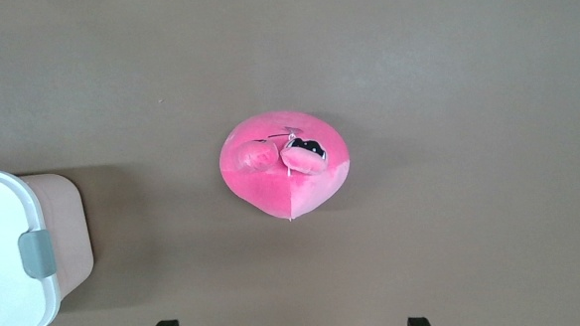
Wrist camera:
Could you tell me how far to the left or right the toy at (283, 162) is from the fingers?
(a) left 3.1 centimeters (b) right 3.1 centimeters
a
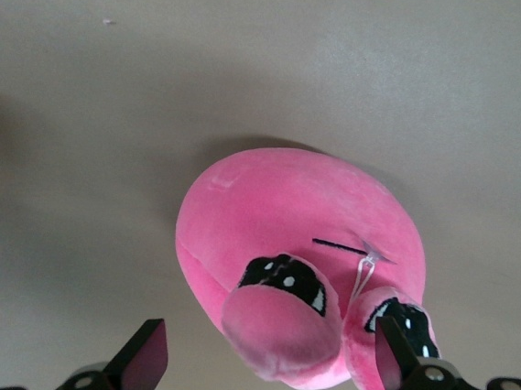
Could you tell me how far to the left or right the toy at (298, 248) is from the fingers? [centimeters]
Right 1.2 centimeters
